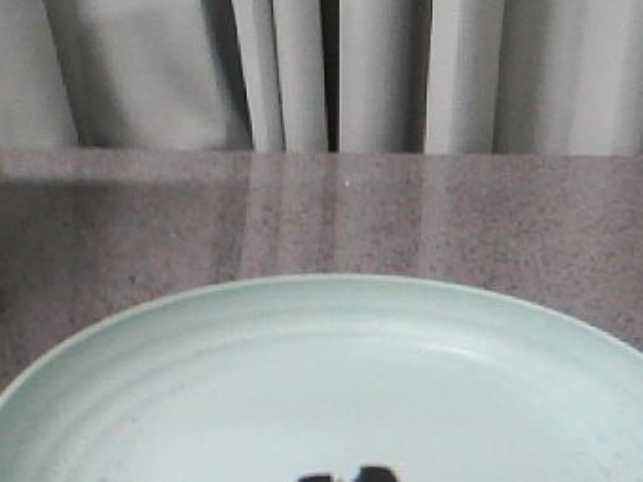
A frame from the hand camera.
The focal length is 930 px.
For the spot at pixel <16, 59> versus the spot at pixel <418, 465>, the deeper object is the spot at pixel <16, 59>.
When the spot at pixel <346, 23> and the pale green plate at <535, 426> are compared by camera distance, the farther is the spot at pixel <346, 23>.
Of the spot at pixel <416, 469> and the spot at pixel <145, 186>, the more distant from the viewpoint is the spot at pixel <145, 186>.
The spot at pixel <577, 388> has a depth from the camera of 30.0 cm.
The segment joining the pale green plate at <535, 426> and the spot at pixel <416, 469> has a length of 4.6 cm.
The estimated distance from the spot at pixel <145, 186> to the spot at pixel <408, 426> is 28.4 cm.
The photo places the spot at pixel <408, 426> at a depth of 29.3 cm.
